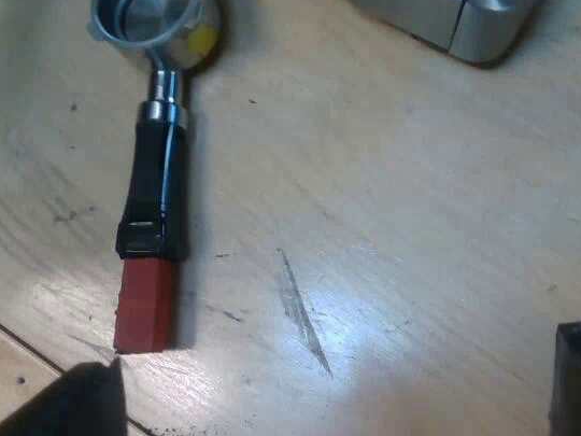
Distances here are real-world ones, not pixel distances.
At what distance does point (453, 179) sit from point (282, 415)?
0.145 metres

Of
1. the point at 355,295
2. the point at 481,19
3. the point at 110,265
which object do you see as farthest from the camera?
the point at 110,265

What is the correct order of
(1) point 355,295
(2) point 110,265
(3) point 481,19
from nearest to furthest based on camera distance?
(3) point 481,19, (1) point 355,295, (2) point 110,265

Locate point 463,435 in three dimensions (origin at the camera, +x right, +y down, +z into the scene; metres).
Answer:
(0.081, 0.102, 0.303)

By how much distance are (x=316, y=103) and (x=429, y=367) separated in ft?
0.482

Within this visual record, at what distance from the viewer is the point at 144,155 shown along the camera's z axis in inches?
13.33

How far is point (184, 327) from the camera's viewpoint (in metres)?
0.340

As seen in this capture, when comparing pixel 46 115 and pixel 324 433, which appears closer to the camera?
pixel 324 433

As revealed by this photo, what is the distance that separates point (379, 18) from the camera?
0.351 metres

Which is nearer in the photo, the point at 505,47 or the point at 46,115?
the point at 505,47

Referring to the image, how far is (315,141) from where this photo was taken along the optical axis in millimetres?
345

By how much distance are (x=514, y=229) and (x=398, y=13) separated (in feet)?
0.395

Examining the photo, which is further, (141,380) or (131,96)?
(131,96)

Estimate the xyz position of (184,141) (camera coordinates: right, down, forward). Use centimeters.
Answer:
(-5.6, -4.0, 35.3)

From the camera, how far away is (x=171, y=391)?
1.101ft

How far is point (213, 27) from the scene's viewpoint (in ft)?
1.151

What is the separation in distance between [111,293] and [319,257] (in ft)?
0.369

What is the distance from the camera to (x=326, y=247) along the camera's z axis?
0.333m

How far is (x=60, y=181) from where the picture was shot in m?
0.371

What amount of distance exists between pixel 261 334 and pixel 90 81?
173mm

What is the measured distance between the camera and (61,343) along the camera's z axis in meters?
0.353

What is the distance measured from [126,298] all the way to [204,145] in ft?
0.301

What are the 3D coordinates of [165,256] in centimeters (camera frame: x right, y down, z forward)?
(-6.2, 1.9, 32.7)
